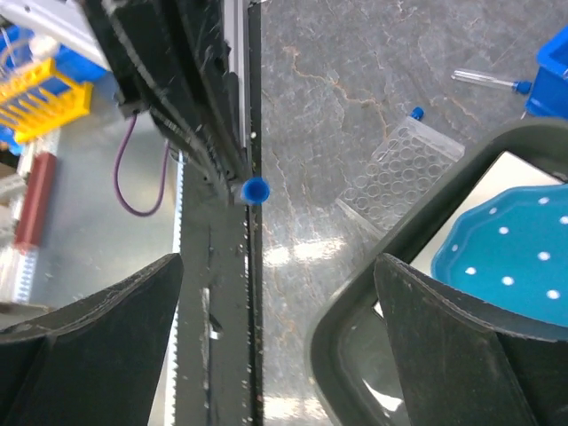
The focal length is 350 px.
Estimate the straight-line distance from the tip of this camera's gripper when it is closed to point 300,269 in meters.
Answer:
0.30

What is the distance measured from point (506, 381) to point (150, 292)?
0.318 ft

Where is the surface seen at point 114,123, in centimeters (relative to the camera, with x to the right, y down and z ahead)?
(-33.5, -18.0, 68.9)

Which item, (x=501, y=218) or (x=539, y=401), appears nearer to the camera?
(x=539, y=401)

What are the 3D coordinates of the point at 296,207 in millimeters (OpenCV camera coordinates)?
(20, -9, 470)

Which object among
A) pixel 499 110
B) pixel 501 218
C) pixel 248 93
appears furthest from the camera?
pixel 248 93

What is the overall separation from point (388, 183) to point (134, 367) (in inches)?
13.65

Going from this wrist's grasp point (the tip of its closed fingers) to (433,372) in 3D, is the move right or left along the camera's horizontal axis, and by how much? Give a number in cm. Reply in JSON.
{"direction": "right", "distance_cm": 4.2}

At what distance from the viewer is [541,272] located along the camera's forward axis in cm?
29.6

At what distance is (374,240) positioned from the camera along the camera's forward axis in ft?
1.36

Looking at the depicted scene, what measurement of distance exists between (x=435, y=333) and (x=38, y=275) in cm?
75.1

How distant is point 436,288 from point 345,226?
33.6cm

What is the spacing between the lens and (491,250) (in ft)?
1.04

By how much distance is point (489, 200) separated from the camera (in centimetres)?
32.0

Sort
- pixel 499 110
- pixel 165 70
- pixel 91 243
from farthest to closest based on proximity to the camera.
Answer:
pixel 91 243, pixel 499 110, pixel 165 70

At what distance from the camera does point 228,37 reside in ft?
2.07

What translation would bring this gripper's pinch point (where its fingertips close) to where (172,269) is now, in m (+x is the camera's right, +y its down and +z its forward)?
(-0.041, 0.001, -0.014)

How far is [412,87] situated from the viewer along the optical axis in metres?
0.45

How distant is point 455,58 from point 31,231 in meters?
0.78

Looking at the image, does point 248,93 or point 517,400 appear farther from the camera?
point 248,93

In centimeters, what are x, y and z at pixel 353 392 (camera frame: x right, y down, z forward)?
(7.5, 18.9, 36.4)

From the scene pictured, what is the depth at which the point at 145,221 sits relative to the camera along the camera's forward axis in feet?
1.88

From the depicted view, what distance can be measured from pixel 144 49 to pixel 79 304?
12.9 centimetres

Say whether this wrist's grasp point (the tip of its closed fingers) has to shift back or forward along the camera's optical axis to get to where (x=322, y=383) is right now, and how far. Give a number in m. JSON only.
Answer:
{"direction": "forward", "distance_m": 0.190}

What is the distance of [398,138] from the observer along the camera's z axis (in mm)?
405

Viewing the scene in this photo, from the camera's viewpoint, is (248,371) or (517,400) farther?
(248,371)

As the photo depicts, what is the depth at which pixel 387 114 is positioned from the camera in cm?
45.5
